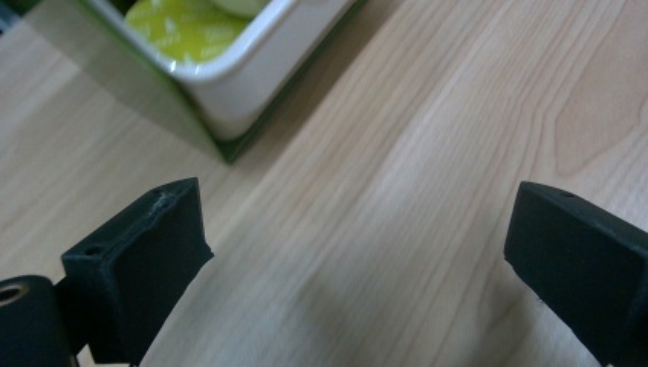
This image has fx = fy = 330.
camera proximity the spot at pixel (350,334) vs the spot at pixel (604,323): spot at pixel (604,323)
the spot at pixel (350,334) to the spot at pixel (604,323) straight line (cm): 6.9
depth at the spot at pixel (505,193) (cm): 11.7
the spot at pixel (34,228) depth estimate (cm): 18.0
